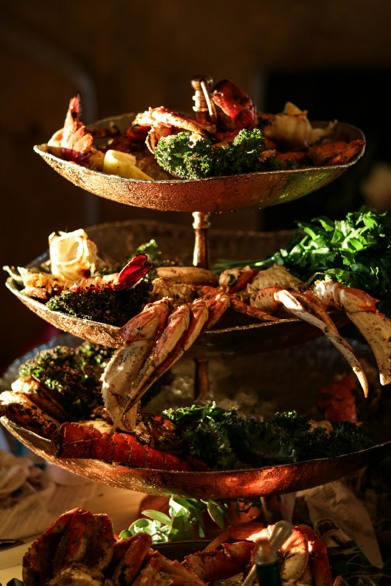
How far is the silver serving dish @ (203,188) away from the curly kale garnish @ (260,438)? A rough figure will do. The distance is about 10 inches.
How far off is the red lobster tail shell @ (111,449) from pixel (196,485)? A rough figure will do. Around 4 inches, point to point.
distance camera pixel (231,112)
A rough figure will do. Approximately 40 inches.
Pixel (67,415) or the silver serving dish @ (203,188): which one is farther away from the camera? Pixel (67,415) is further.
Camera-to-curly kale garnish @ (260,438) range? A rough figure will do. Around 38 inches.
